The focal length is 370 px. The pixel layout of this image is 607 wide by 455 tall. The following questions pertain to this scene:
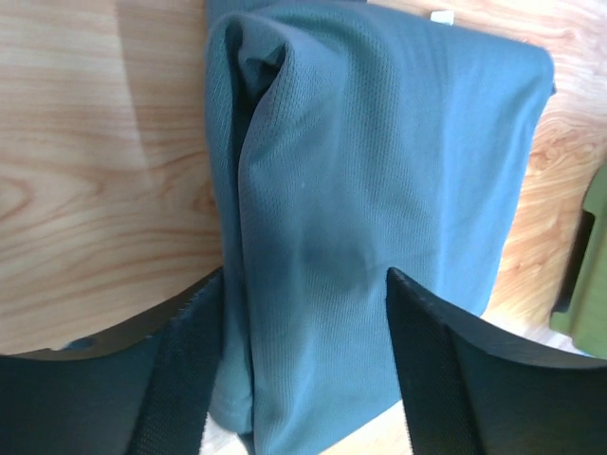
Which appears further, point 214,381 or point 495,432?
point 214,381

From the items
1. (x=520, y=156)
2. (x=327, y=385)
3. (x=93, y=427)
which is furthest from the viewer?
(x=520, y=156)

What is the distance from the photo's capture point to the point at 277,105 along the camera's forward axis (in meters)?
0.10

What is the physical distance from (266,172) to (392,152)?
0.05 m

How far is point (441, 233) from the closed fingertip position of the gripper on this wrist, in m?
0.07

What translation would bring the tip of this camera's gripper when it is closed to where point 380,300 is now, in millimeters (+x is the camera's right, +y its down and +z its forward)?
(32, 10, 11)

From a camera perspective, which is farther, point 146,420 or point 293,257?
point 293,257

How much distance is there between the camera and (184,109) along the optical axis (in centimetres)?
12.3

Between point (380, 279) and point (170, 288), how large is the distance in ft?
0.28

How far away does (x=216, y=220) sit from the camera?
0.14 m

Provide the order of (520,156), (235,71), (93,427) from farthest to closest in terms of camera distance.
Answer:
(520,156), (235,71), (93,427)

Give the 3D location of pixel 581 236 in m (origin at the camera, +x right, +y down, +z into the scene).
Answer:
(0.323, 0.008, 0.434)

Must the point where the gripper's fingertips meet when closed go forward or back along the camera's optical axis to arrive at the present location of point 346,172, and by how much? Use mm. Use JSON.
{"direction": "back", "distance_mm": 18}

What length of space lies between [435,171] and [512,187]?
9.4cm

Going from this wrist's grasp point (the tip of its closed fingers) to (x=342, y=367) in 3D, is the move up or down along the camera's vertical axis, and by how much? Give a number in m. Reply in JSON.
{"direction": "down", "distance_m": 0.039}

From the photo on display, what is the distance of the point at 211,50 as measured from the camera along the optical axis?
3.88 inches

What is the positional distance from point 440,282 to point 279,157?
115mm

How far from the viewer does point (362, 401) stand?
0.577 feet

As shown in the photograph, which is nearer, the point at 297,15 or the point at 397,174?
the point at 297,15

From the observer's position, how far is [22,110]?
0.10m

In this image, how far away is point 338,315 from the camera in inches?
5.81

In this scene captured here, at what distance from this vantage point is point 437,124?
155mm

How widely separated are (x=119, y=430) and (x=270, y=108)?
0.263 ft

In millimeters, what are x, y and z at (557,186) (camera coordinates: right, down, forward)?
(232, -41, 343)

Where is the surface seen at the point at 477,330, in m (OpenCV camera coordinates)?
(0.040, 0.024, 0.087)

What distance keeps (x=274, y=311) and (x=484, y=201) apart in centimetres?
13.9

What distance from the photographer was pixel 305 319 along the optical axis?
0.454 ft
